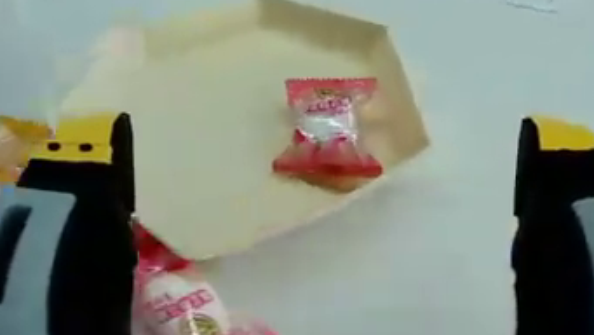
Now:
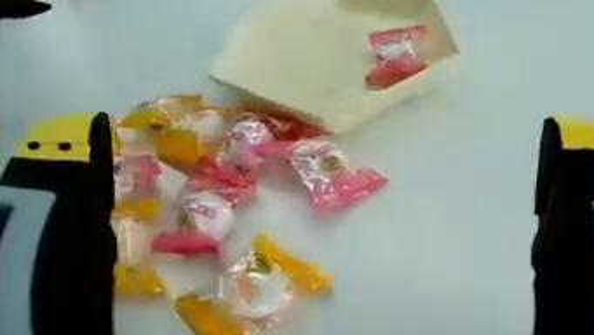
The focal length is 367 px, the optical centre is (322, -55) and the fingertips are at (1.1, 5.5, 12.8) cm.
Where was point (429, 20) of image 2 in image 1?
[383, 69]
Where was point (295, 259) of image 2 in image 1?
out of view
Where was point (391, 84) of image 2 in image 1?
[314, 182]
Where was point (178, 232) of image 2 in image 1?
out of view
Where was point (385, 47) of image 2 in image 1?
[314, 118]
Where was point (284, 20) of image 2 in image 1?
[180, 32]
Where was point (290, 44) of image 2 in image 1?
[180, 72]
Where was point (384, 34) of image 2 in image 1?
[312, 86]
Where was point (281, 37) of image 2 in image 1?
[171, 58]
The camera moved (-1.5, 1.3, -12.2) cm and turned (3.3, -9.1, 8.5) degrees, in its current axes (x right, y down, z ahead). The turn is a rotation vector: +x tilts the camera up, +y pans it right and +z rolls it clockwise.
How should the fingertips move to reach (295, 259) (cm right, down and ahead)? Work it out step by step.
Match in image 1: out of view, so can't triangulate
Estimated depth ≈ 13.2 cm
Right of the camera ≈ -1.3 cm
Down from the camera ≈ 15.5 cm
From the fingertips = (right, down, depth) - fingertips = (-1.3, 15.5, 13.2) - (1.1, 5.5, 12.8) = (-2.4, 10.0, 0.4) cm
Between the fingers? no
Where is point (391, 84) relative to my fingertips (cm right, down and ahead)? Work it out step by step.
Match in image 1: (314, 182)
Lens distortion: too large to triangulate
Estimated depth ≈ 26.0 cm
Right of the camera ≈ 5.2 cm
Down from the camera ≈ 10.5 cm
From the fingertips = (right, down, depth) - fingertips = (5.2, 10.5, 26.0) - (1.1, 5.5, 12.8) = (4.1, 5.0, 13.2) cm
Between the fingers? no
